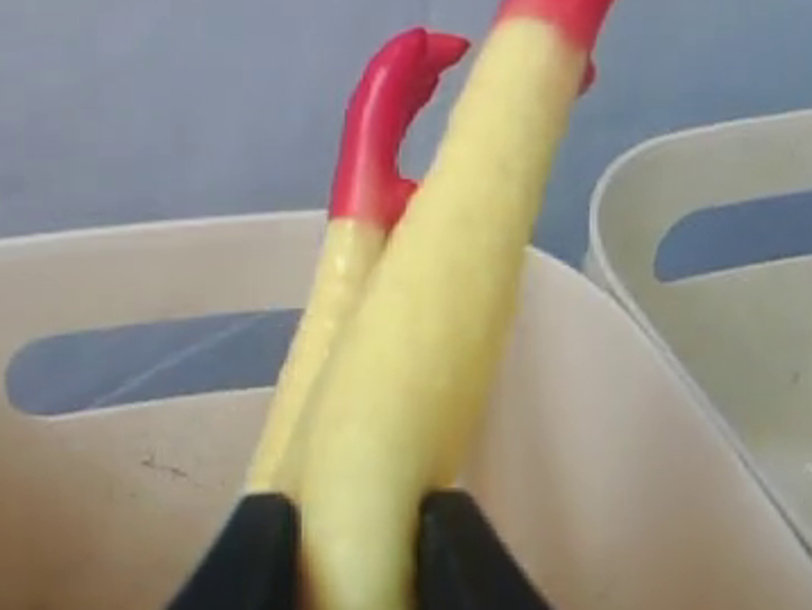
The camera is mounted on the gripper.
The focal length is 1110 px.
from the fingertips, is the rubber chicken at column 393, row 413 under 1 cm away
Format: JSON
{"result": false}

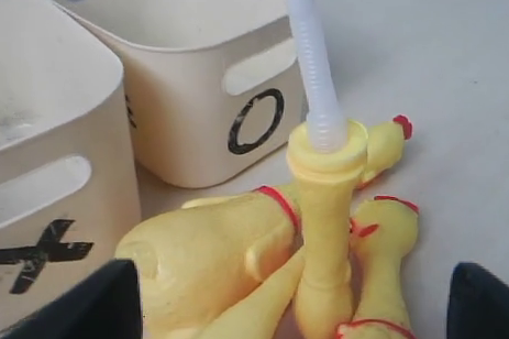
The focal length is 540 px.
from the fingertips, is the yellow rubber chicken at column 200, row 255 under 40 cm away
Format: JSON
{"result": true}

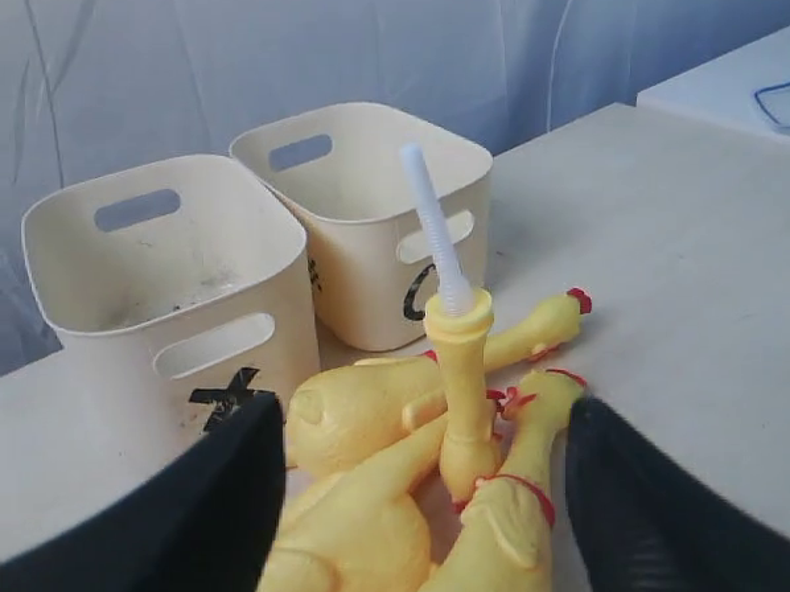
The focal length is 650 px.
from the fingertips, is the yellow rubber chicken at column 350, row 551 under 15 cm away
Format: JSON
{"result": false}

